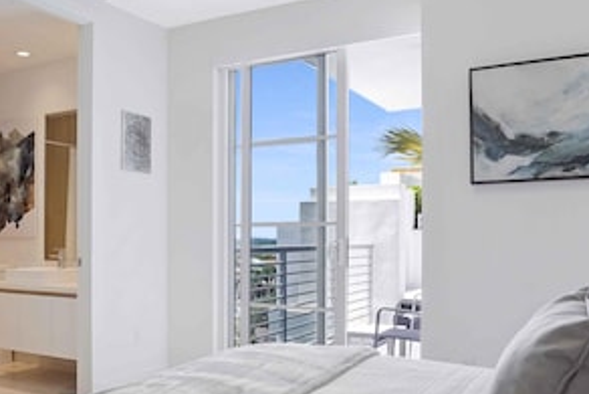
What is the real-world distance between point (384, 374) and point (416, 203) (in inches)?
169

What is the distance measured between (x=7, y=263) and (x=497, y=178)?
4.37m

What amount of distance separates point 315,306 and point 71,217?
8.08 ft

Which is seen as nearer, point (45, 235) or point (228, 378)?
point (228, 378)

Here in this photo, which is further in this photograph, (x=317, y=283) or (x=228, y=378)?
(x=317, y=283)

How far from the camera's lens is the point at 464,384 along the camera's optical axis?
71.8 inches

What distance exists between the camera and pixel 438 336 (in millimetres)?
3366

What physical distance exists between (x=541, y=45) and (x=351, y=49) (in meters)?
1.23

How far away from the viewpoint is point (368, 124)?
7840mm

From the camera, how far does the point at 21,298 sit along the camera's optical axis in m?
4.22

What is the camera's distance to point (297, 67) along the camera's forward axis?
14.0ft

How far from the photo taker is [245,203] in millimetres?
4355

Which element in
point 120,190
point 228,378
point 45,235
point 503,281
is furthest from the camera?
point 45,235

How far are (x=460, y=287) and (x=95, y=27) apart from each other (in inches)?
105

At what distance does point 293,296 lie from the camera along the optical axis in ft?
13.8

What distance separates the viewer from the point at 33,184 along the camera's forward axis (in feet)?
17.7

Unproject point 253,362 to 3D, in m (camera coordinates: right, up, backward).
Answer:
(-0.13, -0.50, -1.85)

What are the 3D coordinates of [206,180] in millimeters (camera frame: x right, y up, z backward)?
(-629, 110, -4339)

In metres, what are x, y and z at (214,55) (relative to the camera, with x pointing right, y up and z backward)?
(-0.57, 0.98, -4.38)

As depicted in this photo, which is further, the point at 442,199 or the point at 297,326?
the point at 297,326

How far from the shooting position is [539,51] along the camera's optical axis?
3.28 metres

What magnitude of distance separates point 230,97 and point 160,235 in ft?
3.60

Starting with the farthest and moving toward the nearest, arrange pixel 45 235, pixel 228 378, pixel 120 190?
pixel 45 235 > pixel 120 190 > pixel 228 378
